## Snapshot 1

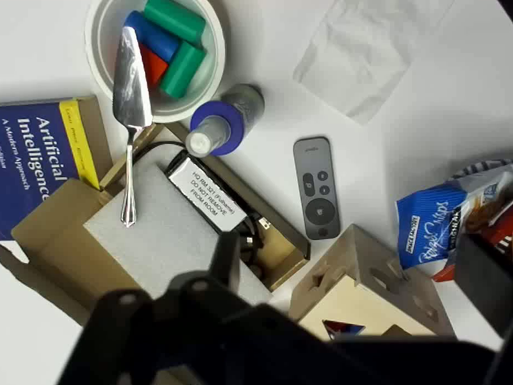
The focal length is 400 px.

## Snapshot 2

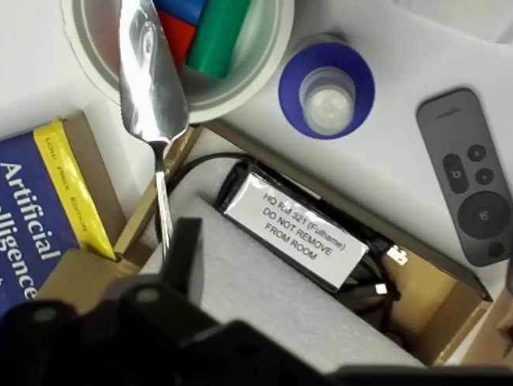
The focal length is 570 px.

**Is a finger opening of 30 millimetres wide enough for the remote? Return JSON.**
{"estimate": false}

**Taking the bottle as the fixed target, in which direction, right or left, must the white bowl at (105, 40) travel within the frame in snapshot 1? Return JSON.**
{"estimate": "right"}

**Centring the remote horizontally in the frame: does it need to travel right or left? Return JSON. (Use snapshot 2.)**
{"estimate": "left"}

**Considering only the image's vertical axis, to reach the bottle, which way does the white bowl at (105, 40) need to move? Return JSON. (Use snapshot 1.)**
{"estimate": "down"}

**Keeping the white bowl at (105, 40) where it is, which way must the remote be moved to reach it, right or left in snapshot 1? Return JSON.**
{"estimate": "left"}

